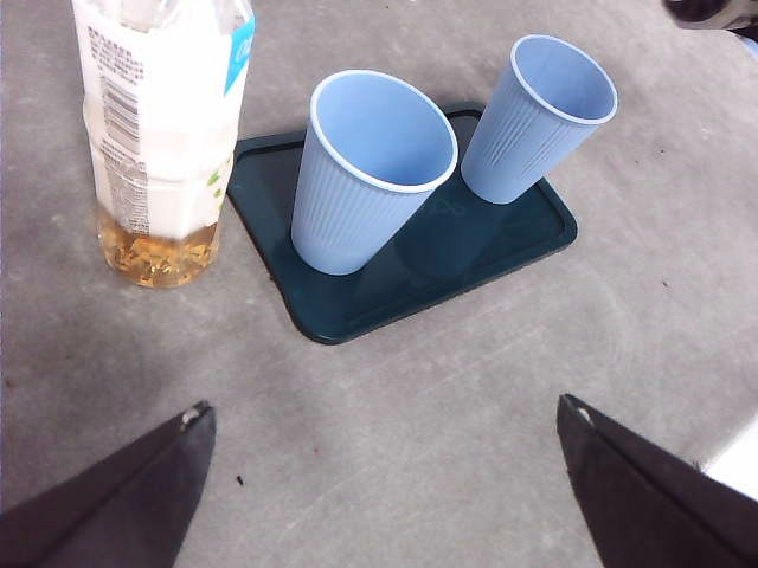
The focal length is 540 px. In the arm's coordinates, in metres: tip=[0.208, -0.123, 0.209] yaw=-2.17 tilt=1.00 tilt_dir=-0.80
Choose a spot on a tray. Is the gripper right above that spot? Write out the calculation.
Tray: pixel (462, 241)
Where the gripper would land: (278, 554)
Offset right in the picture ≈ 0.116 m
Offset up in the picture ≈ 0.225 m
Picture right, in the arm's axes = (cos(yaw), sin(yaw)) = (cos(-2.17), sin(-2.17)) = (-0.564, -0.826)
Picture up, in the arm's axes = (-sin(yaw), cos(yaw)) = (0.826, -0.564)
Move = offset right × picture right + offset up × picture up = 0.116 × (-0.564, -0.826) + 0.225 × (0.826, -0.564) = (0.120, -0.223) m
New position = tip + move = (0.208, -0.123) + (0.120, -0.223) = (0.328, -0.346) m
Distance to move = √(0.120² + (-0.223)²) = 0.253 m
Lined up (within 0.02 m)? 0.253 ≥ 0.02, so no
